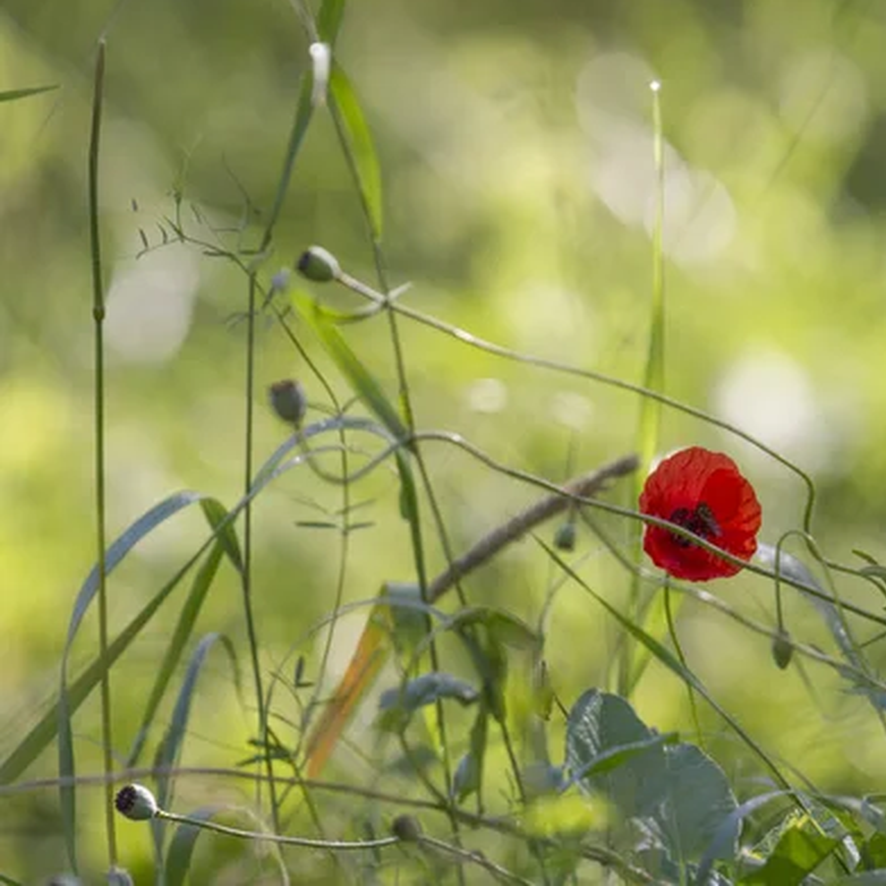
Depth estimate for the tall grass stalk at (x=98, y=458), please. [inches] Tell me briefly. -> Roughly 37.6 inches.
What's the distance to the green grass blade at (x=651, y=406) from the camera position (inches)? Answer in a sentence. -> The green grass blade at (x=651, y=406) sits about 43.3 inches away.
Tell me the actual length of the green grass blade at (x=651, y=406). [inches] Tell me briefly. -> 9.6 inches end to end.
